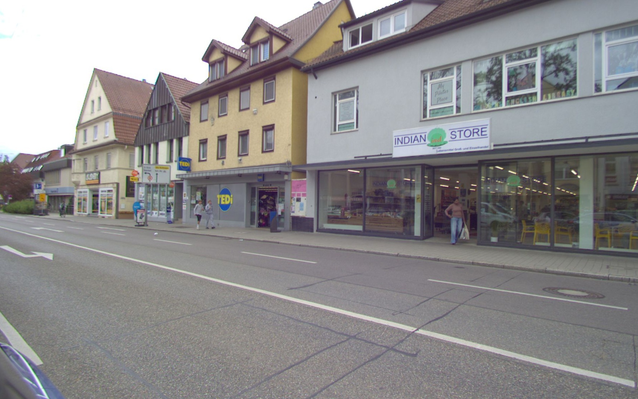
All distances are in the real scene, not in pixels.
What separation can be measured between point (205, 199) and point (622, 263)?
21.7 meters

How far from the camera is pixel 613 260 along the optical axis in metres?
9.57

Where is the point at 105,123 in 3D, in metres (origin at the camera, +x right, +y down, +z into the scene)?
(-21.65, -7.53, 35.86)

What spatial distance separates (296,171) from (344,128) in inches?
146

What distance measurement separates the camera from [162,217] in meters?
27.6

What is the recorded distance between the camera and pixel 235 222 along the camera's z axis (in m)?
21.5

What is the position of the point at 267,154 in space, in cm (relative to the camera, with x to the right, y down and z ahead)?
(-289, -242, 1988)

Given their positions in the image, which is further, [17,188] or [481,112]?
[17,188]

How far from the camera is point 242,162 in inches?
840

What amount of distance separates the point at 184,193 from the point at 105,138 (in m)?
16.5

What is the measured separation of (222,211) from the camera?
73.7 ft

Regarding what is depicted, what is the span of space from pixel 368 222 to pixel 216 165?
11632 mm

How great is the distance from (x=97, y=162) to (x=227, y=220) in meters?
24.0

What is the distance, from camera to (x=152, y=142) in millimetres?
28624

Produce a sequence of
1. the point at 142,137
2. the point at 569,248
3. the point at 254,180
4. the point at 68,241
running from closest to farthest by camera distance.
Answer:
1. the point at 569,248
2. the point at 68,241
3. the point at 254,180
4. the point at 142,137

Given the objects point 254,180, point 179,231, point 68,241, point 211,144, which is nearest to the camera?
point 68,241

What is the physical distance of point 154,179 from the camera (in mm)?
23341

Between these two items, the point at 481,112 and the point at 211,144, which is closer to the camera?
the point at 481,112

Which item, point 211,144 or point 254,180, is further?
point 211,144

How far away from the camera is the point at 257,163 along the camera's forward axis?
20.4 m

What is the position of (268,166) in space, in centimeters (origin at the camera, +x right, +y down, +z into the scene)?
(-262, -165, 1840)

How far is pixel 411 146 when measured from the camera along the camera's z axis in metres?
13.2

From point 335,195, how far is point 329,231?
2429 millimetres
